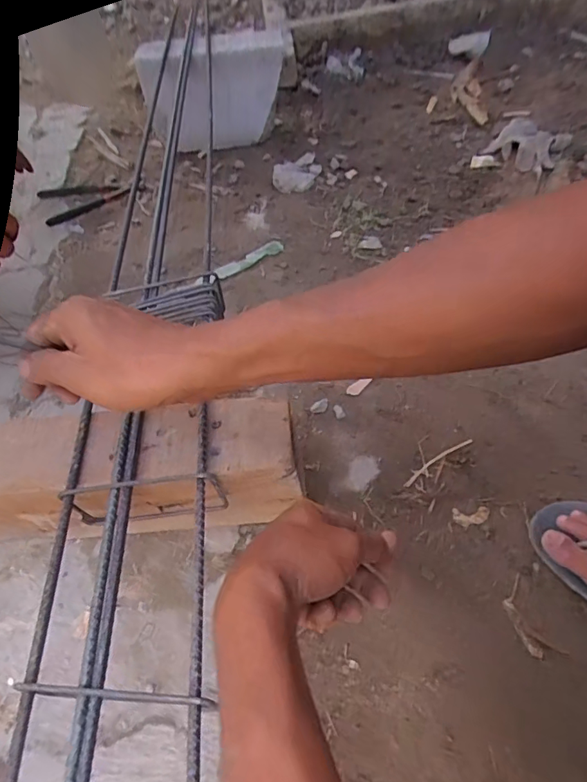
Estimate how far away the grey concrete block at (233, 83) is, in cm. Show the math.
Edges: (134, 54), (288, 54)
True span ≈ 33.9 cm
Apparent span = 288 - 134 = 154 px
Focal length ≈ 480 px
Distance from the camera = focal length * true span / apparent span = 480 * 33.9 / 154 = 105.7 cm
